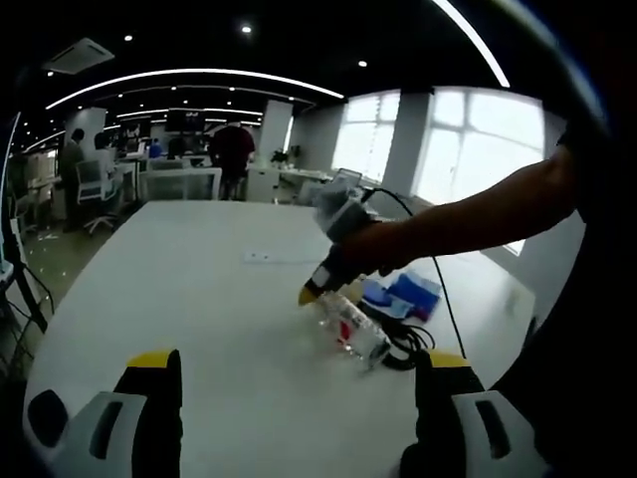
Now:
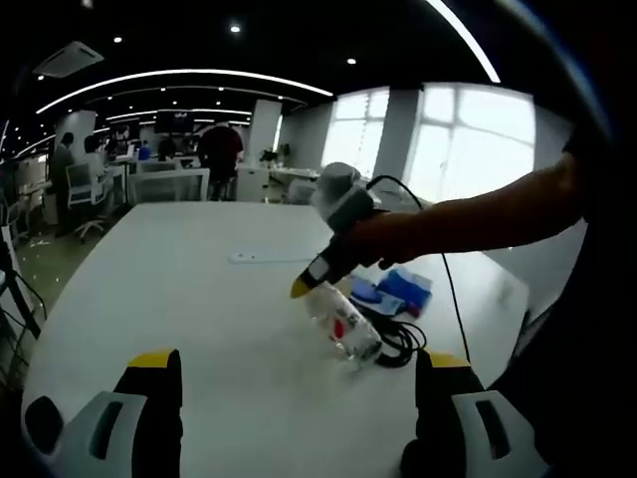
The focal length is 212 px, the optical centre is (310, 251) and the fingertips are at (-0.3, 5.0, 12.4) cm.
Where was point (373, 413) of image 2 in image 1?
[379, 414]
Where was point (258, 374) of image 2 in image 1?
[263, 374]
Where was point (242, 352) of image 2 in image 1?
[248, 351]
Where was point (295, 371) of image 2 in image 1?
[299, 371]
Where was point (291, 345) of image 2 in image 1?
[297, 345]
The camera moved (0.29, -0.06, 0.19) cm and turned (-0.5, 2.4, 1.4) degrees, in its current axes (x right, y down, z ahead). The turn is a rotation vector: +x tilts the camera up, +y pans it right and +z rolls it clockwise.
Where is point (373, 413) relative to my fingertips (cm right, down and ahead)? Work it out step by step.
In image 1: (379, 414)
Lens distortion: too large to triangulate
Estimated depth ≈ 21.0 cm
Right of the camera ≈ 8.3 cm
Down from the camera ≈ 21.4 cm
Offset = (right, down, depth) - fingertips = (8.3, 21.4, 21.0) - (-0.3, 5.0, 12.4) = (8.6, 16.4, 8.6) cm
Would closing now pinch that exact spot? no
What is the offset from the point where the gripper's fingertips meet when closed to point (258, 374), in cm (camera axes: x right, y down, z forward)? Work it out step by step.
In image 1: (263, 374)
Lens distortion: too large to triangulate
Estimated depth ≈ 24.8 cm
Right of the camera ≈ -7.2 cm
Down from the camera ≈ 16.8 cm
Offset = (right, down, depth) - fingertips = (-7.2, 16.8, 24.8) - (-0.3, 5.0, 12.4) = (-6.9, 11.8, 12.4) cm
Would closing now pinch that exact spot? no
